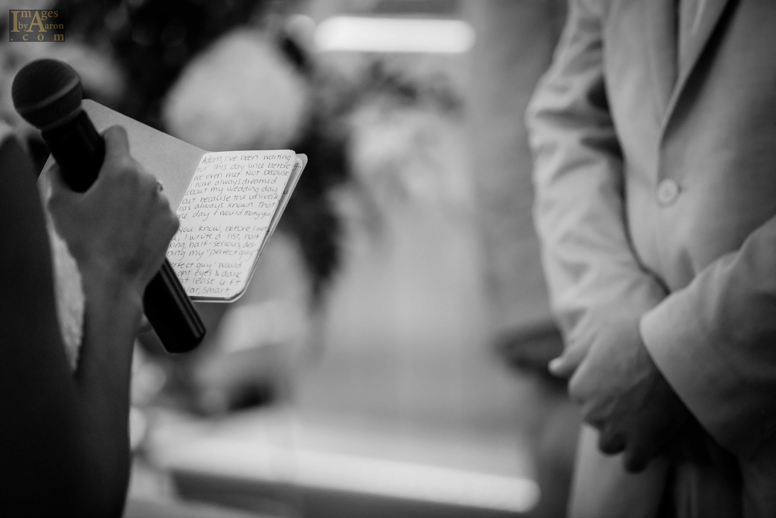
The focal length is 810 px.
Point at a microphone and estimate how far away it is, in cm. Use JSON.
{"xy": [81, 171], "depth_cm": 59.5}
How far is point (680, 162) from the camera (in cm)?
78.0
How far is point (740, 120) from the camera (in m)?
0.73
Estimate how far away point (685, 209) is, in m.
0.77
